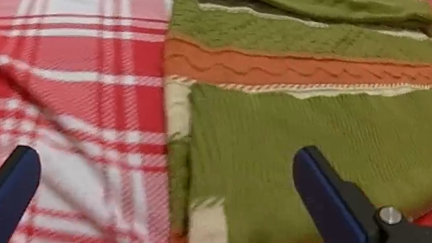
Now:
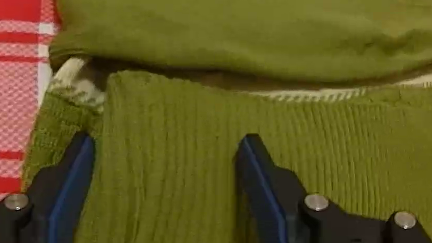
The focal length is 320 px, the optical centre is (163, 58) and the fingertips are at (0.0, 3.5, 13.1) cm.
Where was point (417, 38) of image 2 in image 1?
[377, 6]
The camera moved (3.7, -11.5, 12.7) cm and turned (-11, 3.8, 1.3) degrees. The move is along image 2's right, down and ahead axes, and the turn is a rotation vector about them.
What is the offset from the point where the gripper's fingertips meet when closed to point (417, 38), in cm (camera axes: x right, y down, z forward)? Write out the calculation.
Match in image 1: (377, 6)
Lens distortion: too large to triangulate
Estimated depth ~ 19.5 cm
Right of the camera ~ 20.3 cm
Down from the camera ~ -1.6 cm
Offset = (right, down, depth) - fingertips = (20.3, -1.6, 19.5) - (0.0, 3.5, 13.1) = (20.3, -5.1, 6.4) cm
Is that point where the fingertips would close? no
